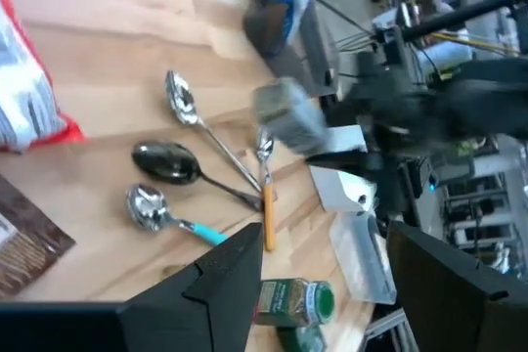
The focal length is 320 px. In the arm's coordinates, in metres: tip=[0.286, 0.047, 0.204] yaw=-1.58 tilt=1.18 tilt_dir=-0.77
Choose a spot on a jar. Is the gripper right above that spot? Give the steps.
Jar: pixel (296, 299)
Where the gripper would land: (38, 268)
Error right in the picture ≈ 0.207 m
Error up in the picture ≈ -0.016 m
Picture right, in the arm's axes = (cos(yaw), sin(yaw)) = (cos(-1.58), sin(-1.58)) = (-0.009, -1.000)
Picture up, in the arm's axes = (-sin(yaw), cos(yaw)) = (1.000, -0.009)
Move = error right × picture right + error up × picture up = 0.207 × (-0.009, -1.000) + (-0.016) × (1.000, -0.009) = (-0.018, -0.207) m
New position = tip + move = (0.286, 0.047) + (-0.018, -0.207) = (0.268, -0.160) m
Distance to move = √((-0.018)² + (-0.207)²) = 0.208 m
Lined up (within 0.02 m)? 0.208 ≥ 0.02, so no
